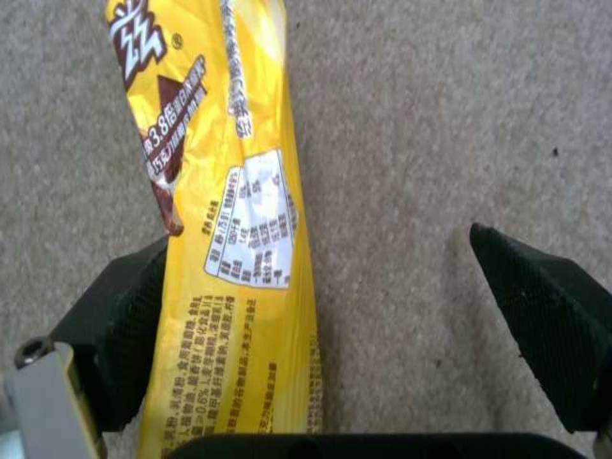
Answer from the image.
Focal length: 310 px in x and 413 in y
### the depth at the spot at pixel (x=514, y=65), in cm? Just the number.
15.2

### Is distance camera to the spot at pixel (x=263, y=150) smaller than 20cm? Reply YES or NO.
YES

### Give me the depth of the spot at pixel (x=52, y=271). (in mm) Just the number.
129

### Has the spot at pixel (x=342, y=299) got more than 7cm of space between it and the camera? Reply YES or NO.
YES

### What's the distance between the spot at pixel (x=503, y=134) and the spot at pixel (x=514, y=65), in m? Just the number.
0.029

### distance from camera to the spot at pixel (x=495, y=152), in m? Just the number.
0.146

